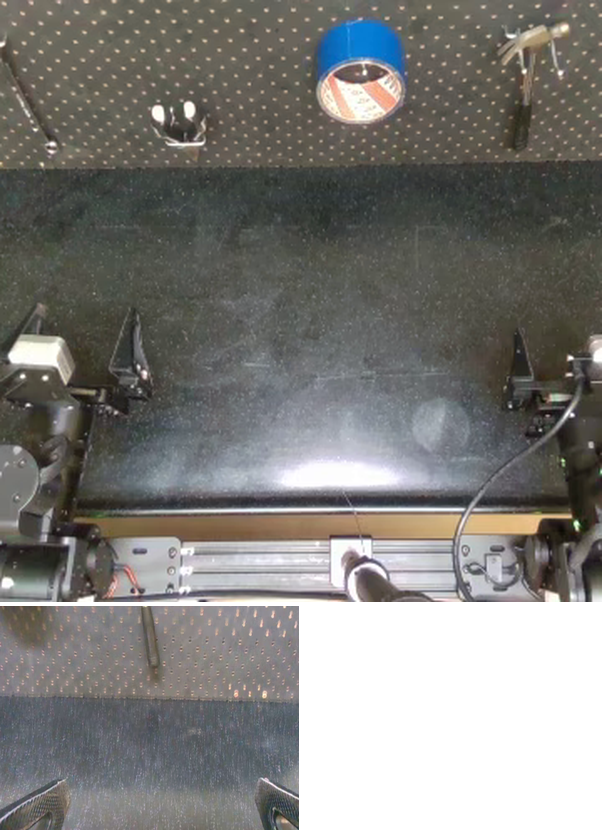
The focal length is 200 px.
**Question:** Left or right: where is the hammer handle at (149, 637) relative to the jaws?
**Answer:** left

**Question:** Does pointing the jaws straight at the hammer handle at (149, 637) require an upward or a downward shift in the gripper camera image?
**Answer:** up

**Question:** Is the hammer handle at (149, 637) still farther away than 5 inches along the line the tool tip is pointing? True or false?
**Answer:** true

